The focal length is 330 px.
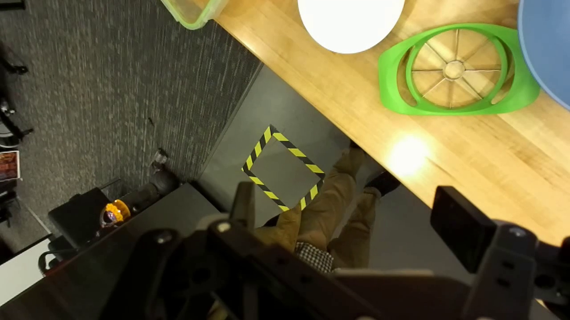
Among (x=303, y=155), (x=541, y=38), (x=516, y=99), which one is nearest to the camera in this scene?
(x=541, y=38)

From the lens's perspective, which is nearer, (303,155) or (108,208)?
(303,155)

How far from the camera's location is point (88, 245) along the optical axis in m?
2.10

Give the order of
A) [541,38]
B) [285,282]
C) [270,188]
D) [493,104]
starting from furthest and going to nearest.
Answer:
1. [270,188]
2. [493,104]
3. [541,38]
4. [285,282]

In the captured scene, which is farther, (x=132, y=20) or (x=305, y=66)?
(x=132, y=20)

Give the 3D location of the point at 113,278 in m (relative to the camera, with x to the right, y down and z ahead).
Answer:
(-1.027, 0.709, 1.947)

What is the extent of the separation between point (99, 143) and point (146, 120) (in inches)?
37.41

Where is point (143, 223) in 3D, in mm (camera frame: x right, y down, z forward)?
(-954, 427, 2193)

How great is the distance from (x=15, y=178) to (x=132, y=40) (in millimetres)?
4348

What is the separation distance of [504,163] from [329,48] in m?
0.30

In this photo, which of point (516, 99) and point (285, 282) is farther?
point (516, 99)

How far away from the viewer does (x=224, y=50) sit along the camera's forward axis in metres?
1.91

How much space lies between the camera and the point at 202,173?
8.419 ft

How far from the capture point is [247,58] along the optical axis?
1.84 metres

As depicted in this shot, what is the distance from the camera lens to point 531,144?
17.39 inches

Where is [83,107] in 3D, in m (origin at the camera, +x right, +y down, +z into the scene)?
(-1.929, -0.497, 3.110)

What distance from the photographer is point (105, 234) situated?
2.20 meters

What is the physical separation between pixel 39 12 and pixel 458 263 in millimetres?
3644

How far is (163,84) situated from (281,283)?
2.49 metres

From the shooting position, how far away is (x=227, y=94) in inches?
80.55

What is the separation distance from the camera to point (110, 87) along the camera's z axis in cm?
271.5

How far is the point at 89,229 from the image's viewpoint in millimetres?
2645

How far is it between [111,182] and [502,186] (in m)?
3.58
